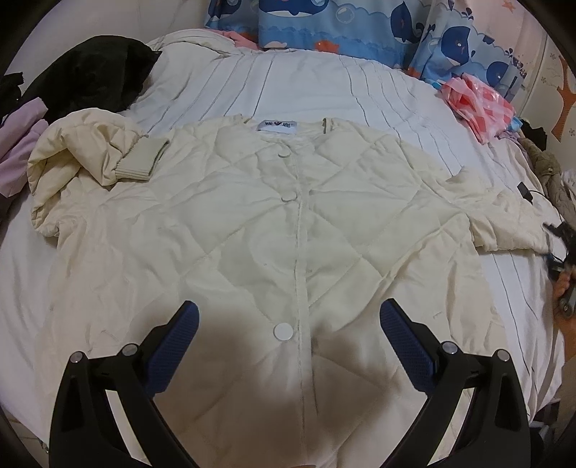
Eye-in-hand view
When you look at this photo, can you tell me which of the two, the point at x=454, y=155 or the point at x=292, y=415, is positioned farther away from the camera that took it? Answer: The point at x=454, y=155
Estimate how far from the lens the point at x=229, y=280 is. Answer in centimetres. Answer: 17.6cm
Give a pixel on the bottom button, and its distance along the optical axis in centimetres. Answer: x=283, y=331, 16.2cm
Tell me the distance from the viewpoint to the bed located at x=306, y=86. Answer in centimetres. Answer: 45.8cm
